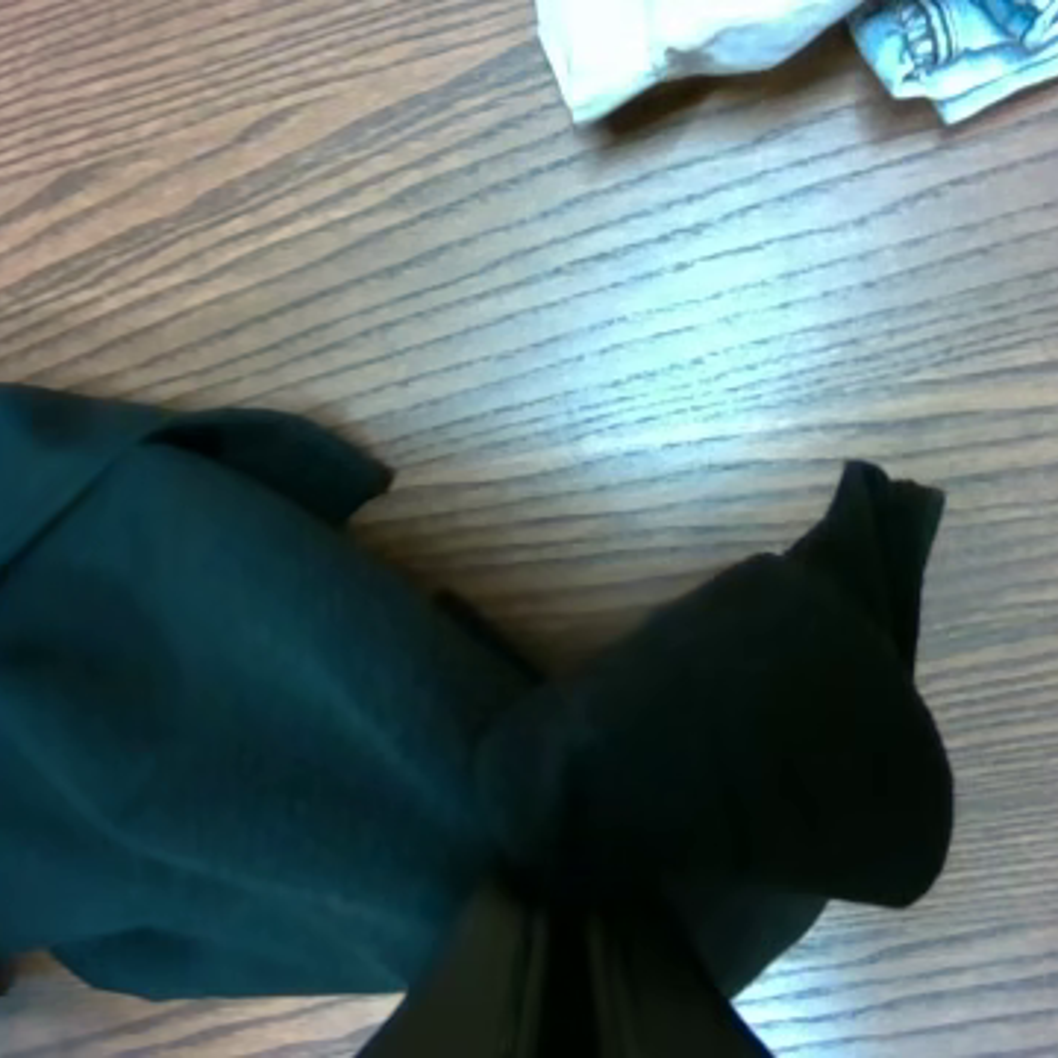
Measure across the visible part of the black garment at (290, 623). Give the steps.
Real size ≈ 18.5 cm
Opposite edges: (290, 418), (290, 991)
Size in the image = 991 − 418 = 573 px
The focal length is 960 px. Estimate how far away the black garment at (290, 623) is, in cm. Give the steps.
Distance = focal length × real size / size in the image = 960 × 18.5 / 573 = 31.0 cm
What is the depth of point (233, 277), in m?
0.305
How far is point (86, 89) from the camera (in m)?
0.308
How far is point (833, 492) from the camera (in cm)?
27.7
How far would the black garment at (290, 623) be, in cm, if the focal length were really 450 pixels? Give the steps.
Distance = focal length × real size / size in the image = 450 × 18.5 / 573 = 14.5 cm
